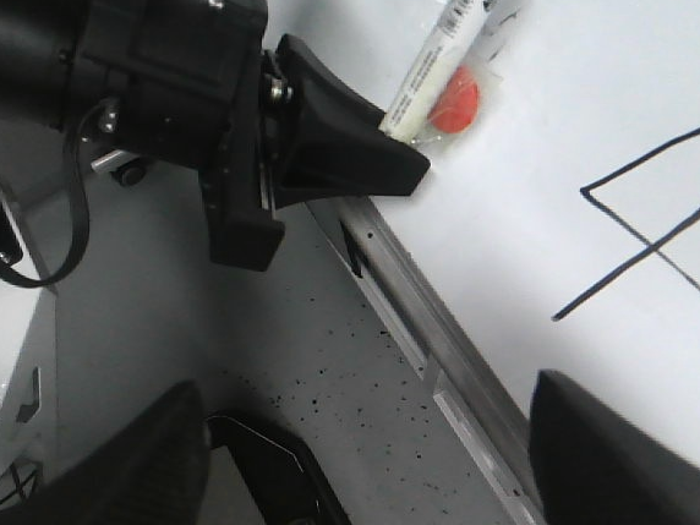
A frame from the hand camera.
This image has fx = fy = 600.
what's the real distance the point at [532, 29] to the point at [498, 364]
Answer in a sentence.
The segment joining the point at [532, 29] and the point at [498, 364] has a length of 143mm.
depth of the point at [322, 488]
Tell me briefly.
From the lens, the point at [322, 488] is about 1036mm away.
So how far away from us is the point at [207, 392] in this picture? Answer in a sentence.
The image puts the point at [207, 392] at a depth of 1228mm.
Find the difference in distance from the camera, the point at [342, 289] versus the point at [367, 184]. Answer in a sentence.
In this image, the point at [342, 289] is behind the point at [367, 184] by roughly 945mm.
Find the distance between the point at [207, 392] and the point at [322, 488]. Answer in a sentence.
A string stretched from the point at [207, 392] to the point at [322, 488] would measure 333mm.
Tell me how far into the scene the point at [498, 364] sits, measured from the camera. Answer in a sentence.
Looking through the camera, the point at [498, 364] is about 269mm away.
